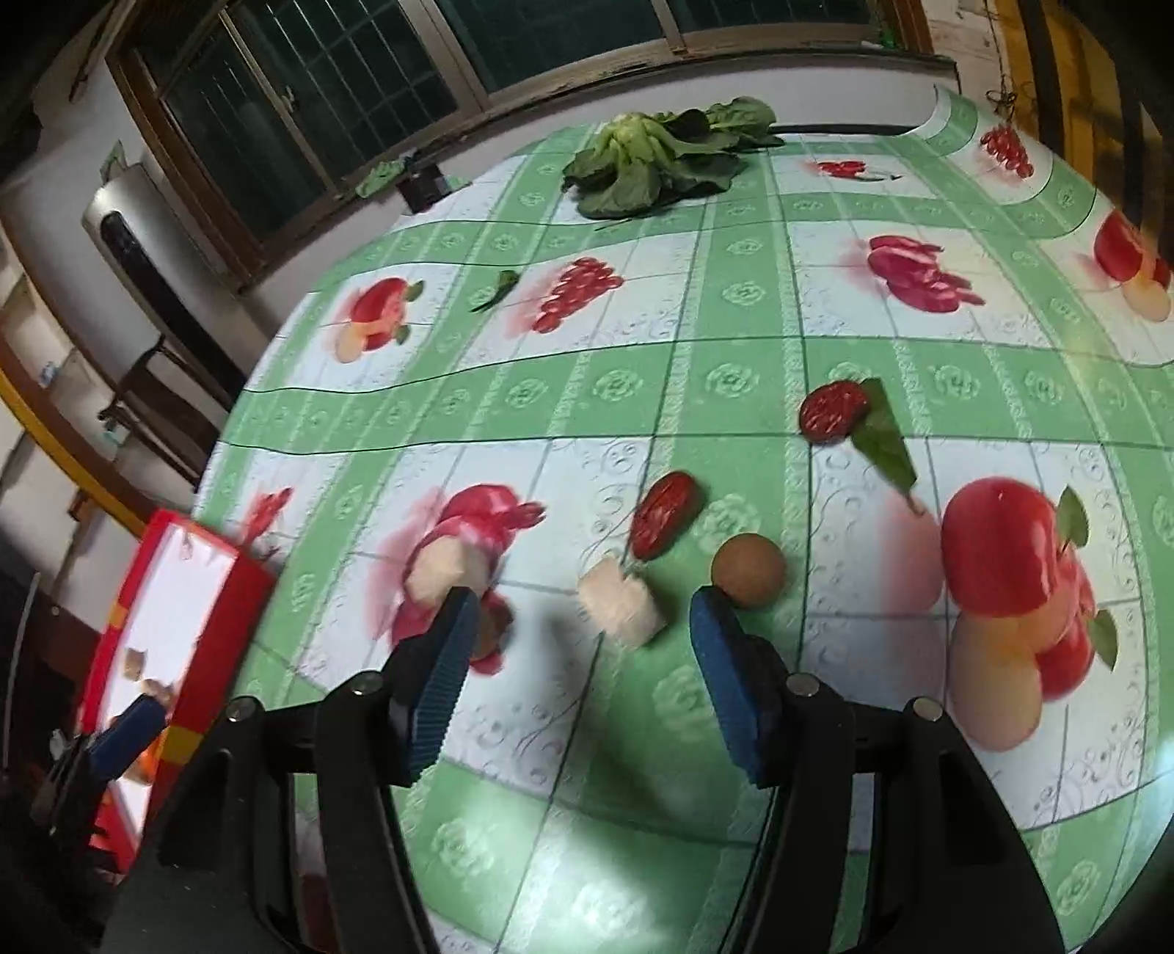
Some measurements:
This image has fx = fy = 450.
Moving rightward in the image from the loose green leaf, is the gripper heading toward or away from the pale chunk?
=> away from
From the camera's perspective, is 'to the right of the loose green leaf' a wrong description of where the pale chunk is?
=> yes
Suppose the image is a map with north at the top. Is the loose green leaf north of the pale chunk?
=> yes
